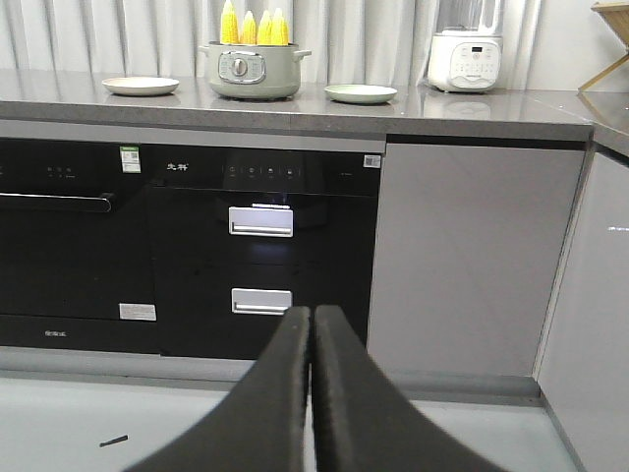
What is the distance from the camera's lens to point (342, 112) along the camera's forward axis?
3.776 ft

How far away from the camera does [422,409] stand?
4.618 feet

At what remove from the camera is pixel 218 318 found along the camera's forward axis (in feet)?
4.512

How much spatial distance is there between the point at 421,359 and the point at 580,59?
3.707 feet

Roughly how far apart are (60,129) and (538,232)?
1186 mm

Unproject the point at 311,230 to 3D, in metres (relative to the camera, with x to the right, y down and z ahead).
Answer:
(-0.003, 0.023, 1.254)

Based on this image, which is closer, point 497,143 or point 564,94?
point 497,143

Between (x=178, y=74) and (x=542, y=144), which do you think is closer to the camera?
(x=542, y=144)

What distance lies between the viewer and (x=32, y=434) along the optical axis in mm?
1284

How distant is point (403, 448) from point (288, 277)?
125.8 centimetres

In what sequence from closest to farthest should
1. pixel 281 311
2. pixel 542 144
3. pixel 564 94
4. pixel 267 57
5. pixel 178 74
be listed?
1. pixel 542 144
2. pixel 267 57
3. pixel 281 311
4. pixel 564 94
5. pixel 178 74

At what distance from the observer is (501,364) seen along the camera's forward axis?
1.380 m

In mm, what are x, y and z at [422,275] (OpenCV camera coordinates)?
(288, 142, 1283)

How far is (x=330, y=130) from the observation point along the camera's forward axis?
3.728 feet

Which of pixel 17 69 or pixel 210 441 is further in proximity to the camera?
pixel 17 69

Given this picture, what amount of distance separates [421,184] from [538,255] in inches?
13.96

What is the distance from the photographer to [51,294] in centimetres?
136.3

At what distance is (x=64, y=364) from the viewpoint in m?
1.475

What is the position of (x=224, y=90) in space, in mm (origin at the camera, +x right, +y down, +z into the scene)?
(-223, -334, 1249)

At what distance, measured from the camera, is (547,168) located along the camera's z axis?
114.7 centimetres

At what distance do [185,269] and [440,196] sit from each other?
69.4 centimetres

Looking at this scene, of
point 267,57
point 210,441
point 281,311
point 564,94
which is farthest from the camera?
point 564,94

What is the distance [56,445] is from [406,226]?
1046 millimetres
